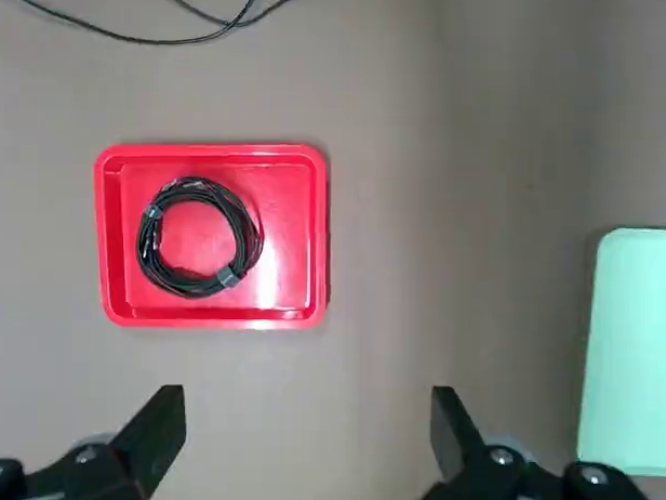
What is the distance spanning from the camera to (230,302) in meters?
0.642

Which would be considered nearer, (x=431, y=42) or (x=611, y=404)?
(x=431, y=42)

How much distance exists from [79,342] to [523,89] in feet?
2.536

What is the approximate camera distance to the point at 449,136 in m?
0.609

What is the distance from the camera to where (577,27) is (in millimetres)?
590

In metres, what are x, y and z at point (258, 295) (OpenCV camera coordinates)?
(-0.113, 0.070, 0.640)

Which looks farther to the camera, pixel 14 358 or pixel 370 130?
pixel 14 358

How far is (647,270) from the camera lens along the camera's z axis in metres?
0.616

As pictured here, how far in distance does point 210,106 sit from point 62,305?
0.386 meters

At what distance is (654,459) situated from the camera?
2.107 ft

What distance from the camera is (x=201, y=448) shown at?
2.183ft

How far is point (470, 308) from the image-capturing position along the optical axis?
632 mm

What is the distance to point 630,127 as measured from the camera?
1.970ft

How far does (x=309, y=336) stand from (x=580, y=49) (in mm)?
570

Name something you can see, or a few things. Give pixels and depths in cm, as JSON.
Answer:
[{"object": "red tray", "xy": [111, 234], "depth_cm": 61.9}]

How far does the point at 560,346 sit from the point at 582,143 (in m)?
0.304

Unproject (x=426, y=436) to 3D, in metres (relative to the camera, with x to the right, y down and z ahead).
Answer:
(0.147, 0.294, 0.653)
